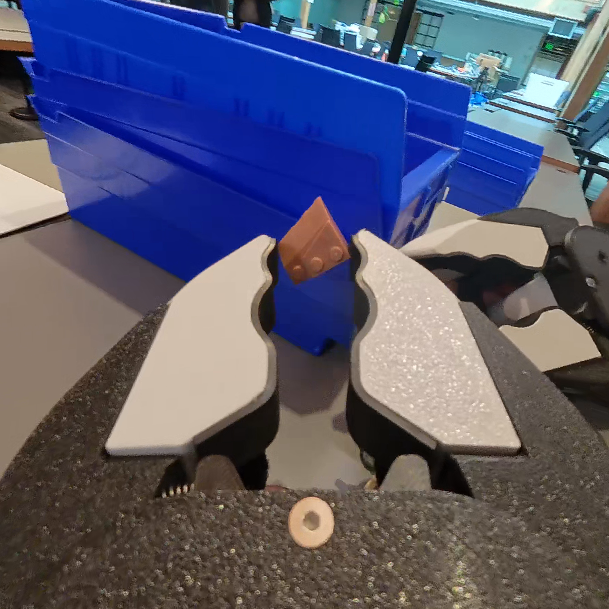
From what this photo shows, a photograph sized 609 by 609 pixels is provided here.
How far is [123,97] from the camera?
9.18 inches

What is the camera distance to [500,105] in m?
4.130

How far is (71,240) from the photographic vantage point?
318 mm

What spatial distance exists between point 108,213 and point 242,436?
0.295 m

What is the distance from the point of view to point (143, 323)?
0.298ft

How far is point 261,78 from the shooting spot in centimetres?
18.0

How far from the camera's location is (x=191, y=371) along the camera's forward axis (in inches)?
3.10

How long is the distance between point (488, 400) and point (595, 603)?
0.031 metres

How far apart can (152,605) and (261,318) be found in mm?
60

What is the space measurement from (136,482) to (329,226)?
9.5cm

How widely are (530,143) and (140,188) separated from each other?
2.861 ft

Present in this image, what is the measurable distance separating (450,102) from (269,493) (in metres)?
0.359

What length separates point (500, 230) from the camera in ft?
0.641

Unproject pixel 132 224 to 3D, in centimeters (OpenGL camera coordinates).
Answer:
(-13.6, 6.6, -29.7)

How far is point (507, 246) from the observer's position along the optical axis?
0.632ft

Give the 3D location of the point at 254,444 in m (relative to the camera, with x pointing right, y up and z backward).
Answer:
(-0.010, -0.027, -0.077)

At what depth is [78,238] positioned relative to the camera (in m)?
0.322

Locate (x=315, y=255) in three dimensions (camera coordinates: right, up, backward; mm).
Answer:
(4, 19, -137)
